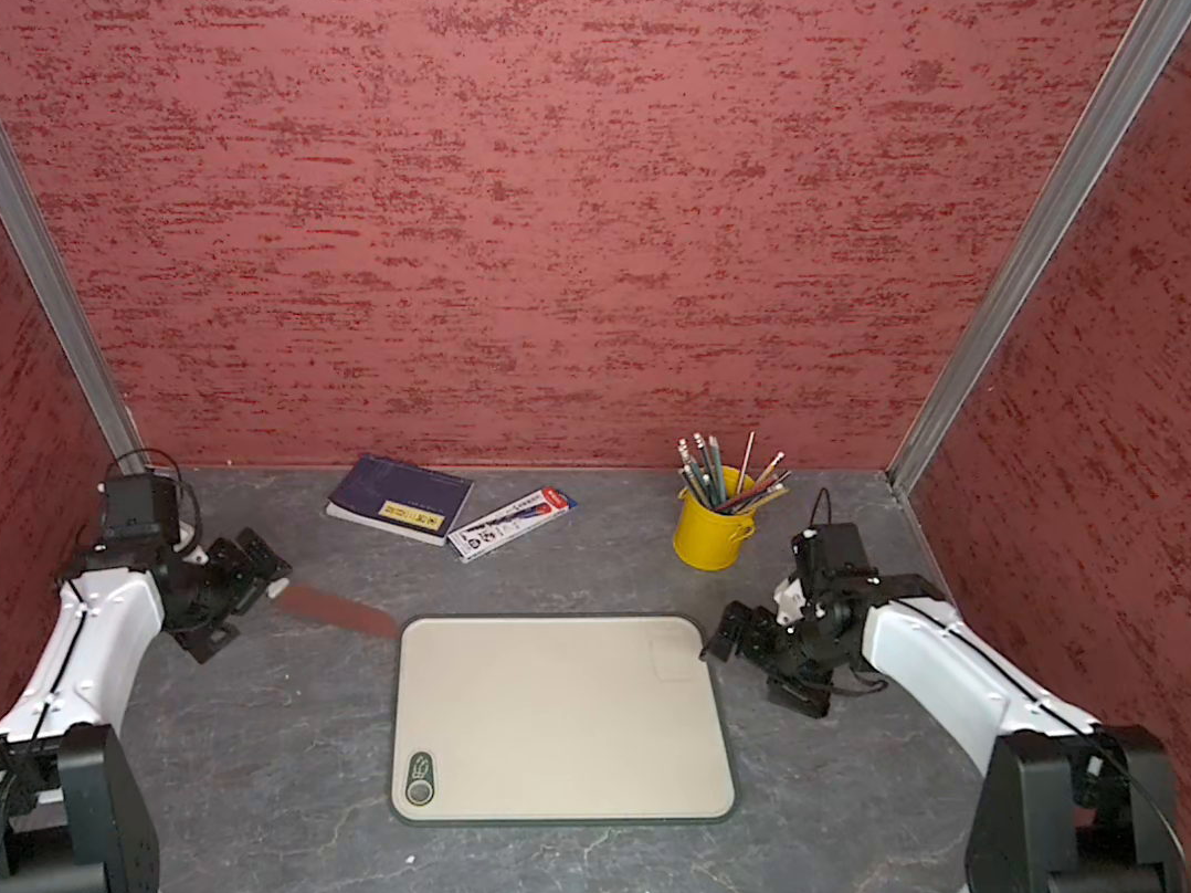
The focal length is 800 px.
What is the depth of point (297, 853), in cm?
87.1
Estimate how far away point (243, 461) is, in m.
1.27
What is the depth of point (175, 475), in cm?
122.9
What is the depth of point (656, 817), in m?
0.88
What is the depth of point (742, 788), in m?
0.91
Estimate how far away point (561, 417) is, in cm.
119.4
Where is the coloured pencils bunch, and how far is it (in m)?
(702, 466), 1.072 m
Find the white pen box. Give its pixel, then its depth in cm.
(531, 512), 116.8 cm
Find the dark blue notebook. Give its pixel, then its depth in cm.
(419, 504), 117.6 cm
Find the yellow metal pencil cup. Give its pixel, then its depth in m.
(702, 531), 1.060 m
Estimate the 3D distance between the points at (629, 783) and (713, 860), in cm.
11.8
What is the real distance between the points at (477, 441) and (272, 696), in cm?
49.2
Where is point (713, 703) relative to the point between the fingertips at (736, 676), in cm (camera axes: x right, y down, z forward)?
-1.0, 4.2, 5.8
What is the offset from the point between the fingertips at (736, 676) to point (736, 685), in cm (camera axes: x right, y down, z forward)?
2.6, 2.4, 8.2
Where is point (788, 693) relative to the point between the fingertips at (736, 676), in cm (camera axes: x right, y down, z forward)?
2.5, 0.2, -9.1
